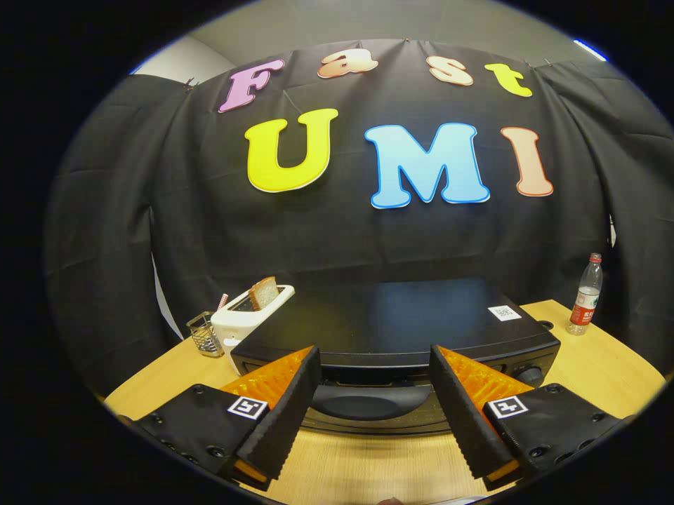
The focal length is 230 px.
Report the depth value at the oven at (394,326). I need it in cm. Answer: 21.3cm.
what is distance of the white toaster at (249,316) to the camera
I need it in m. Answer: 0.306m.
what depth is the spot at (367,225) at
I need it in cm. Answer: 57.2cm.
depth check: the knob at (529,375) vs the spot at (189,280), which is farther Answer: The spot at (189,280).
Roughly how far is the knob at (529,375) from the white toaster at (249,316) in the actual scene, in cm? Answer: 34.8cm.
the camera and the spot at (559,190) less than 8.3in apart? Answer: No.
